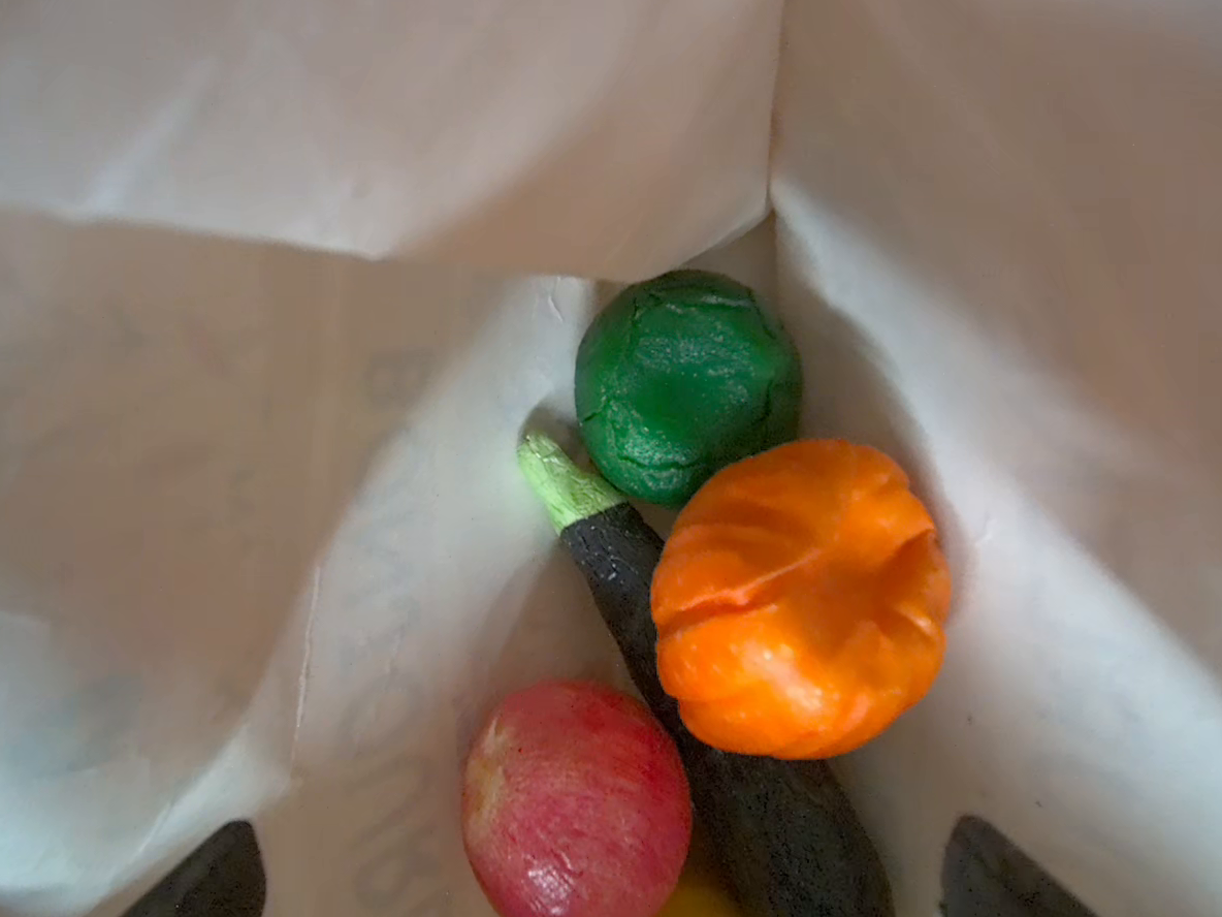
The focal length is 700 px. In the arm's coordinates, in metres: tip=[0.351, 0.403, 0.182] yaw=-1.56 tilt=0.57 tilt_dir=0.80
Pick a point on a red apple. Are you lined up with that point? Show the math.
Red apple: pixel (573, 808)
Spot straight below the gripper: (708, 686)
Gap right in the image ≈ -0.032 m
Gap up in the image ≈ -0.033 m
Image right, in the arm's axes = (cos(yaw), sin(yaw)) = (cos(-1.56), sin(-1.56)) = (0.011, -1.000)
Image up, in the arm's axes = (-sin(yaw), cos(yaw)) = (1.000, 0.011)
Move = gap right × image right + gap up × image up = -0.032 × (0.011, -1.000) + (-0.033) × (1.000, 0.011) = (-0.033, 0.032) m
Goal = tip + move = (0.351, 0.403) + (-0.033, 0.032) = (0.318, 0.435) m
Distance to move = √((-0.033)² + 0.032²) = 0.046 m
Lined up (within 0.02 m)? 0.046 ≥ 0.02, so no
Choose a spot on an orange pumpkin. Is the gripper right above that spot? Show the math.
Orange pumpkin: pixel (800, 583)
Spot straight below the gripper: (708, 686)
Gap right in the image ≈ 0.019 m
Gap up in the image ≈ 0.023 m
Image right, in the arm's axes = (cos(yaw), sin(yaw)) = (cos(-1.56), sin(-1.56)) = (0.011, -1.000)
Image up, in the arm's axes = (-sin(yaw), cos(yaw)) = (1.000, 0.011)
Move = gap right × image right + gap up × image up = 0.019 × (0.011, -1.000) + 0.023 × (1.000, 0.011) = (0.023, -0.019) m
Goal = tip + move = (0.351, 0.403) + (0.023, -0.019) = (0.374, 0.384) m
Distance to move = √(0.023² + (-0.019)²) = 0.030 m
Lined up (within 0.02 m)? 0.030 ≥ 0.02, so no
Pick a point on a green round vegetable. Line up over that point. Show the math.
Green round vegetable: pixel (689, 373)
Spot straight below the gripper: (708, 686)
Gap right in the image ≈ -0.015 m
Gap up in the image ≈ 0.067 m
Image right, in the arm's axes = (cos(yaw), sin(yaw)) = (cos(-1.56), sin(-1.56)) = (0.011, -1.000)
Image up, in the arm's axes = (-sin(yaw), cos(yaw)) = (1.000, 0.011)
Move = gap right × image right + gap up × image up = -0.015 × (0.011, -1.000) + 0.067 × (1.000, 0.011) = (0.067, 0.016) m
Goal = tip + move = (0.351, 0.403) + (0.067, 0.016) = (0.418, 0.419) m
Distance to move = √(0.067² + 0.016²) = 0.069 m
Lined up already (within 0.02 m)? 0.069 ≥ 0.02, so no
